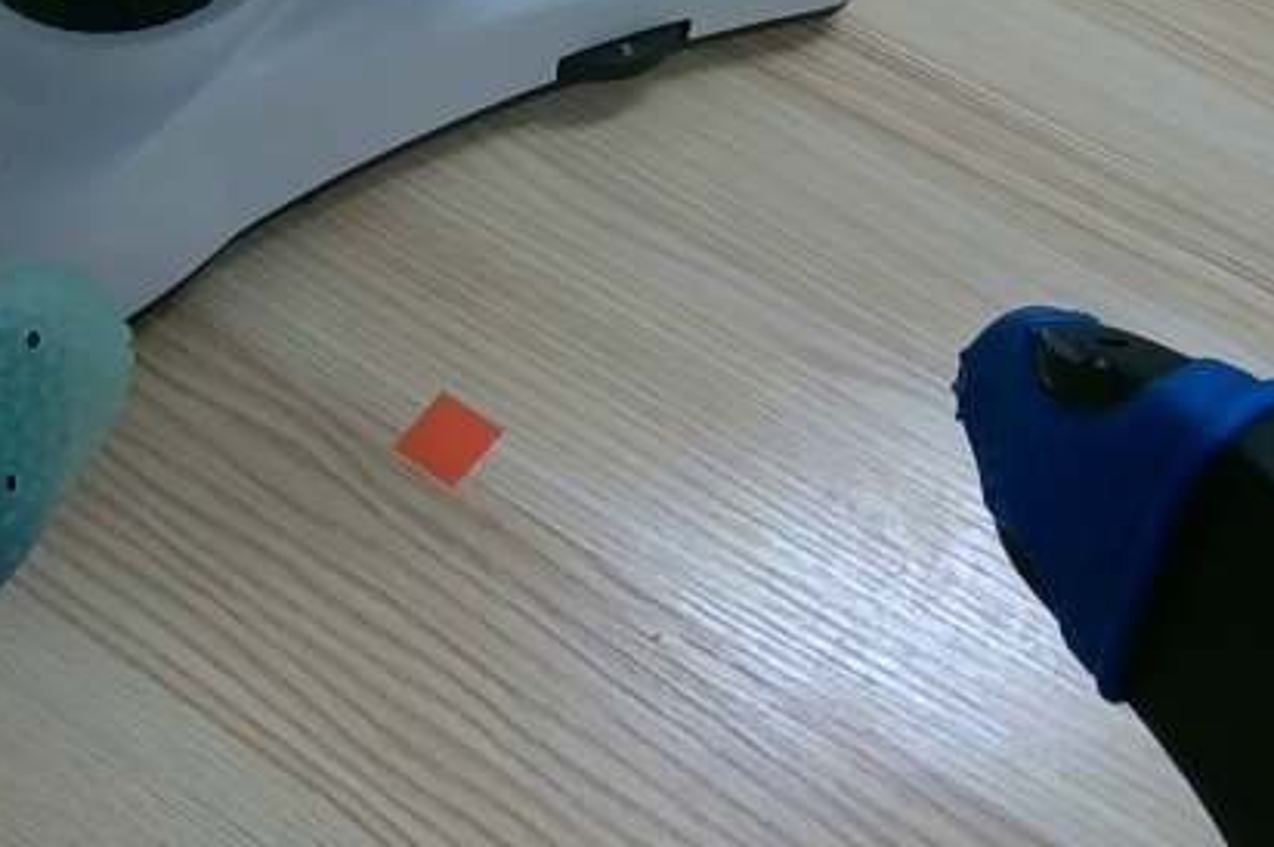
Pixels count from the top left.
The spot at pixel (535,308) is 0.0 cm above the work surface.
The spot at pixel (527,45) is 3.3 cm above the work surface.
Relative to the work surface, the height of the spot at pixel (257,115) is 5.4 cm.
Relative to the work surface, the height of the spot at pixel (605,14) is 3.4 cm.
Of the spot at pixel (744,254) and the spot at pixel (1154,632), the spot at pixel (1154,632) is higher.
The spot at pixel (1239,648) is 19.8 cm above the work surface.
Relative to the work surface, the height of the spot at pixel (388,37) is 5.5 cm.
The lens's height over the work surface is 28.1 cm.
